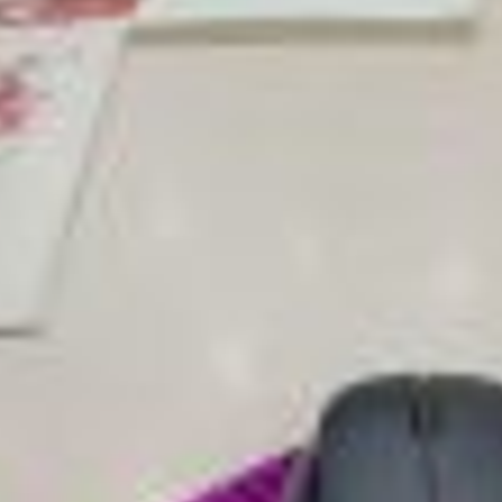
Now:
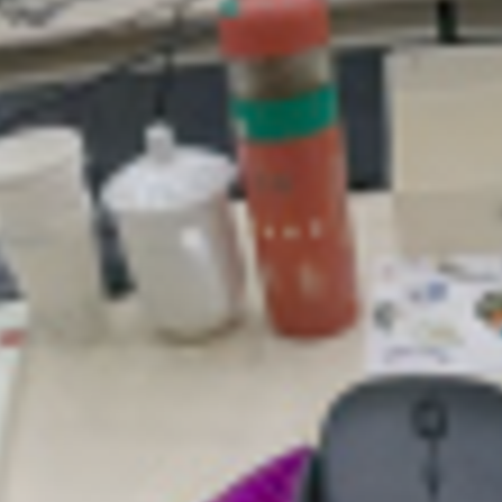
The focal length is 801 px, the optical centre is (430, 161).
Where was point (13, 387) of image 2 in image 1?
out of view
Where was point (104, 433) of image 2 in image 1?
out of view
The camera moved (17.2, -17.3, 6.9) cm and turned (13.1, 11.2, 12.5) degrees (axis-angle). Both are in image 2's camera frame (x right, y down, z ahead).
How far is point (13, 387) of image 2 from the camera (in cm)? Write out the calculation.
Match in image 1: out of view, so can't triangulate
Depth ≈ 46.3 cm
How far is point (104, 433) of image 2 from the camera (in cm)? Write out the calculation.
Match in image 1: out of view, so can't triangulate
Depth ≈ 43.4 cm
